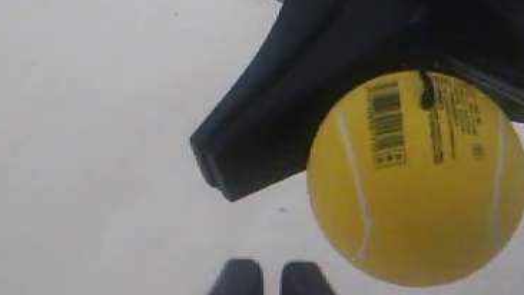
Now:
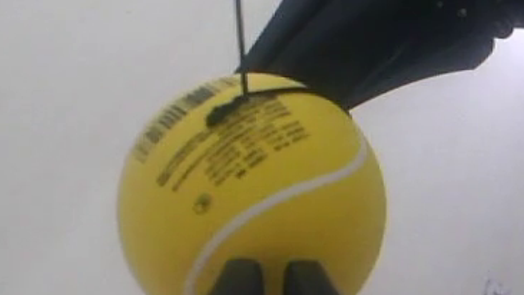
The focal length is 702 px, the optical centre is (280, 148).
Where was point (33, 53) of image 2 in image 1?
[55, 103]
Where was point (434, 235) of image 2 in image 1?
hidden
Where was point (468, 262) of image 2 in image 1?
out of view
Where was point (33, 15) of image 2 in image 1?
[55, 67]
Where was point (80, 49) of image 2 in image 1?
[99, 99]
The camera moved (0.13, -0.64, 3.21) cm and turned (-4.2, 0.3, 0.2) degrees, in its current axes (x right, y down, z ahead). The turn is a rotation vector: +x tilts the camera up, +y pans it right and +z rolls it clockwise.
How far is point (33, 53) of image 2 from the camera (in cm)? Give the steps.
Same point in image 1: (55, 103)
Lens distortion: small
Without the rotation = (55, 103) rotated by (4.2, -0.3, -0.2) degrees = (49, 52)
Parallax in x = 49 - 33 = 16 px
Pixels from centre = 49 - 280 = -231 px
Depth = (focal length * move right - pixels from centre * move ahead) / parallax = (702 * 0.13 - (-231) * 3.21) / 16 = (91.26 - (-741.51)) / 16 = 832.77 / 16 = 52.0 cm
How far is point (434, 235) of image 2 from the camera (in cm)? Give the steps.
Same point in image 1: hidden, so can't triangulate
Depth by eye ≈ 35.3 cm
